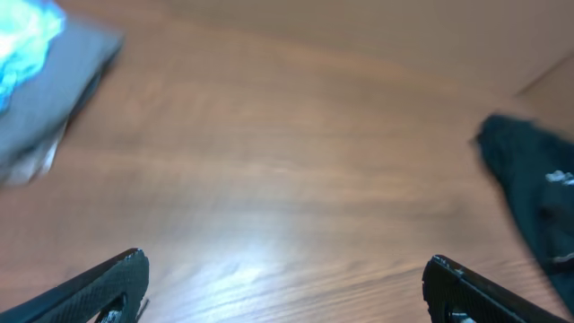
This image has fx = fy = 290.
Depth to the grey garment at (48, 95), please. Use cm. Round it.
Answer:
35 centimetres
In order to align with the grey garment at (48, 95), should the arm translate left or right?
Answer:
Left
